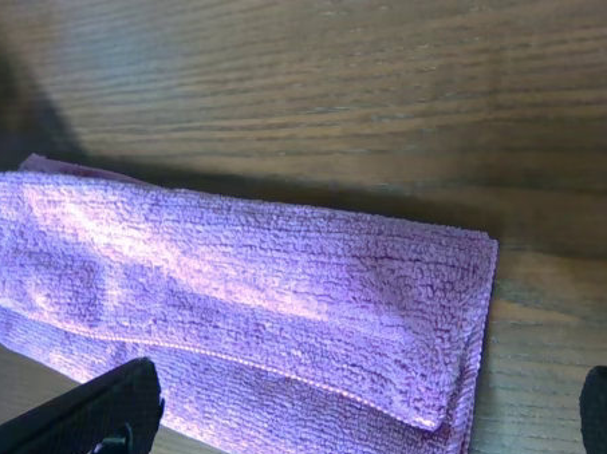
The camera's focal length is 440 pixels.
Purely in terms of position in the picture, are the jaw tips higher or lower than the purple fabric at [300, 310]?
Lower

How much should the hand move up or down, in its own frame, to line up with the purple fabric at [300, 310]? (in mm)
25 mm down

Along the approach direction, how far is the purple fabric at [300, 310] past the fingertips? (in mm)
About 72 mm

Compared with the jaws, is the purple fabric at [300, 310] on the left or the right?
Left

